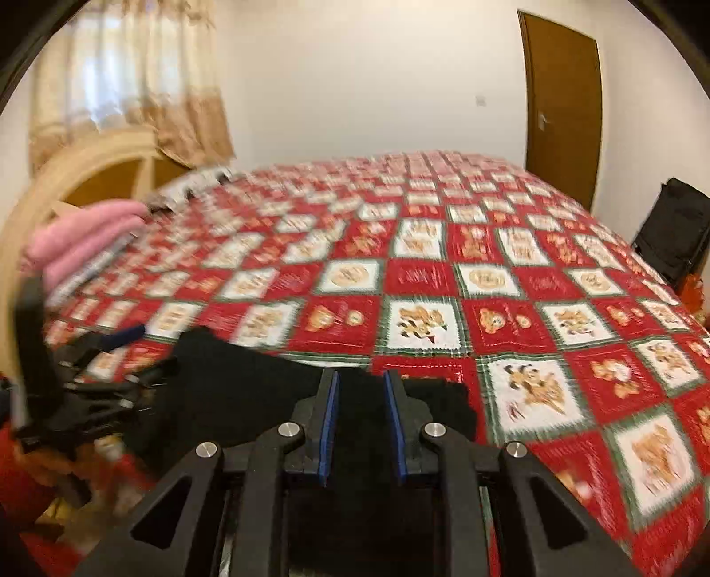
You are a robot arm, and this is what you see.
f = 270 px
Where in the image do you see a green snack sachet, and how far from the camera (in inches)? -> I'd need a view that shows the green snack sachet, and this one doesn't.
